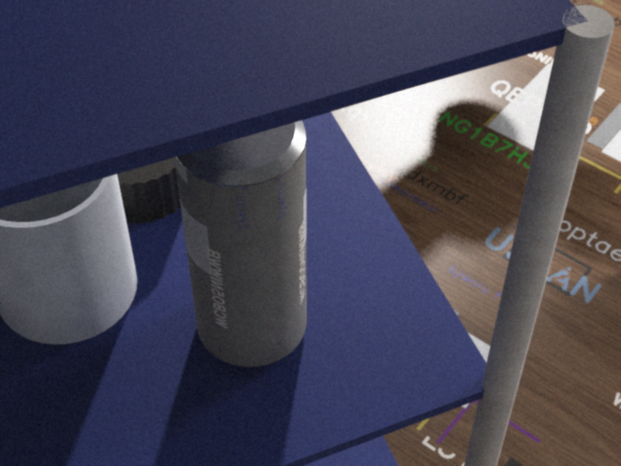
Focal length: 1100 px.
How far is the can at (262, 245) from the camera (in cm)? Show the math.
Physical size ≈ 5.1 cm
Opposite edges: (187, 256), (305, 240)
Size in the image = √((305 − 187)² + (256 − 240)²) = 119 px
Depth = focal length × physical size / size in the image = 1100 × 5.1 / 119 = 47.1 cm
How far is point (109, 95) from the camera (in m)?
0.329
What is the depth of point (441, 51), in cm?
34.2
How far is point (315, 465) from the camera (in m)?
0.727
